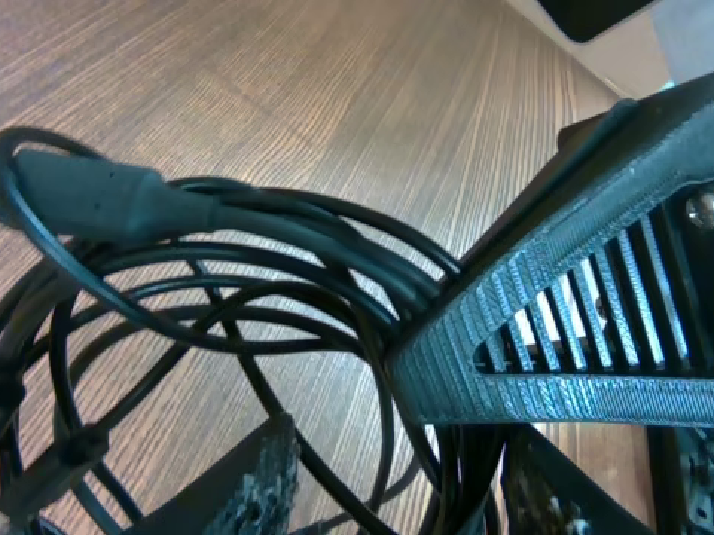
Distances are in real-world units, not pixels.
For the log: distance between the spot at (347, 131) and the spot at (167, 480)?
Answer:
Approximately 27.7cm.
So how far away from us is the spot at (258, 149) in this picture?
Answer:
Approximately 34.2cm.
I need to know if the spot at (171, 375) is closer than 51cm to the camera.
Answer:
Yes.
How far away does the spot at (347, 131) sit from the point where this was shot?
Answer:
Approximately 39.3cm.
